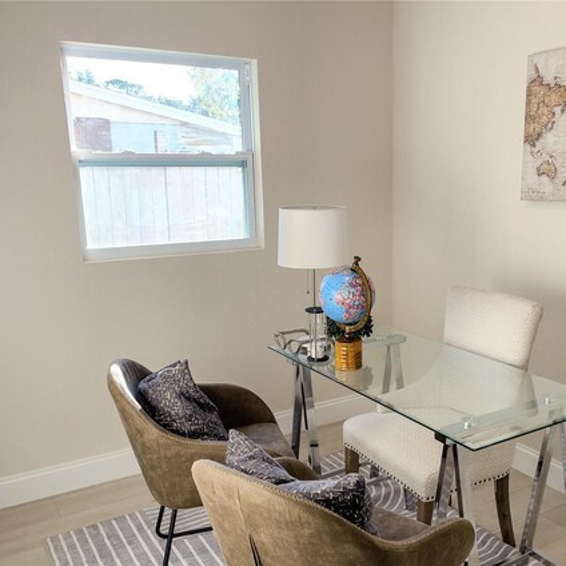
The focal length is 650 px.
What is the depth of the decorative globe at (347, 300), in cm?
239.8
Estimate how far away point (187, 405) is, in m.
2.25
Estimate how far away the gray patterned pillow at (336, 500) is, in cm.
147.3
